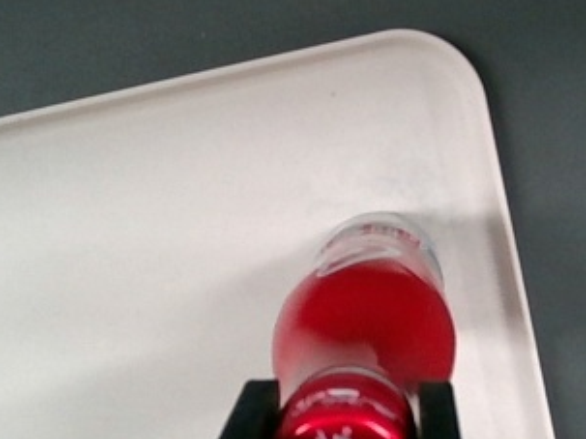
Q1. Give me the depth of the tray @ (49,262).
[A] 0.335 m [B] 0.088 m [C] 0.171 m
A1. [A] 0.335 m

Q2. What's the camera depth reading for the point at (484,254)?
[A] 0.191 m [B] 0.305 m
A2. [B] 0.305 m

Q3. Let me know the depth of the point at (513,26).
[A] 0.291 m [B] 0.593 m
A3. [A] 0.291 m

Q4. How far is the point at (118,335) from me, looking through this camera?
[A] 0.085 m [B] 0.169 m [C] 0.335 m
A4. [C] 0.335 m

Q5. Checking: how far is the point at (405,99) from my camera right now?
[A] 0.213 m [B] 0.301 m
A5. [B] 0.301 m

Q6. How far from the camera would you say the point at (441,138) is?
[A] 0.878 m [B] 0.301 m [C] 0.176 m [D] 0.514 m
A6. [B] 0.301 m

Q7. What is the depth value of the point at (573,383)?
[A] 1.090 m [B] 2.044 m [C] 0.310 m [D] 0.582 m
A7. [C] 0.310 m

